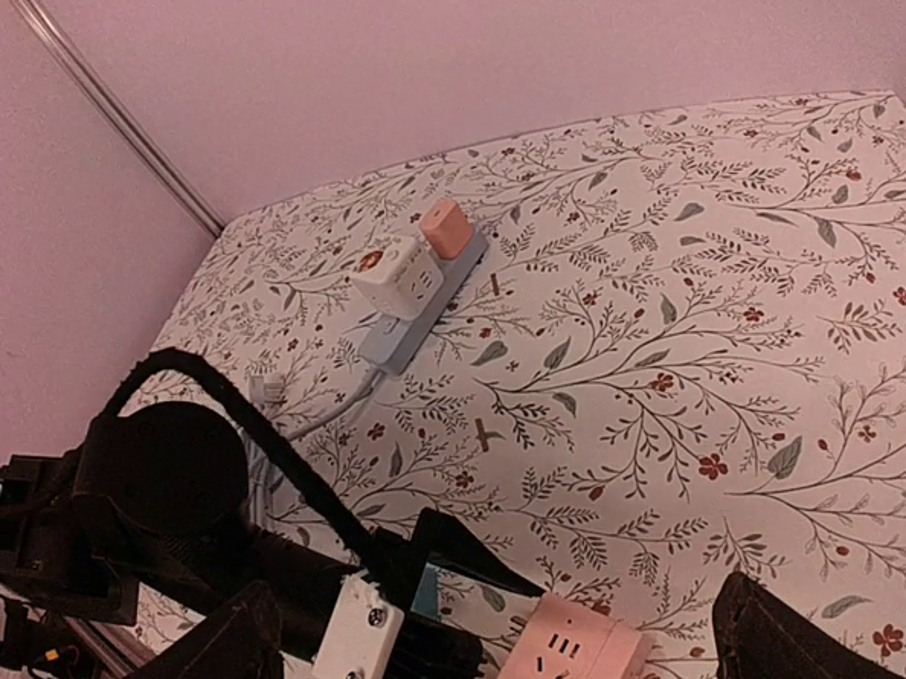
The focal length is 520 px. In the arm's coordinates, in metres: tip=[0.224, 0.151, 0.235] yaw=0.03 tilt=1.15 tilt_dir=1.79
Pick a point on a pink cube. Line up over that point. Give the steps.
Pink cube: pixel (574, 662)
Spot straight below the gripper: (635, 656)
Error right in the image ≈ -0.030 m
Error up in the image ≈ 0.000 m
Image right, in the arm's axes = (cos(yaw), sin(yaw)) = (cos(0.03), sin(0.03)) = (1.000, 0.030)
Image up, in the arm's axes = (-sin(yaw), cos(yaw)) = (-0.030, 1.000)
Move = error right × image right + error up × image up = -0.030 × (1.000, 0.030) + 0.000 × (-0.030, 1.000) = (-0.030, -0.001) m
Target = tip + move = (0.224, 0.151) + (-0.030, -0.001) = (0.194, 0.150) m
Distance to move = √((-0.030)² + (-0.001)²) = 0.030 m
Already lined up (within 0.02 m)? 0.030 ≥ 0.02, so no
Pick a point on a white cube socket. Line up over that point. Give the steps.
White cube socket: pixel (398, 276)
Spot straight below the gripper: (635, 656)
Error right in the image ≈ -0.145 m
Error up in the image ≈ 0.301 m
Image right, in the arm's axes = (cos(yaw), sin(yaw)) = (cos(0.03), sin(0.03)) = (1.000, 0.030)
Image up, in the arm's axes = (-sin(yaw), cos(yaw)) = (-0.030, 1.000)
Move = error right × image right + error up × image up = -0.145 × (1.000, 0.030) + 0.301 × (-0.030, 1.000) = (-0.154, 0.297) m
Target = tip + move = (0.224, 0.151) + (-0.154, 0.297) = (0.070, 0.448) m
Distance to move = √((-0.154)² + 0.297²) = 0.335 m
Already lined up (within 0.02 m)? 0.335 ≥ 0.02, so no
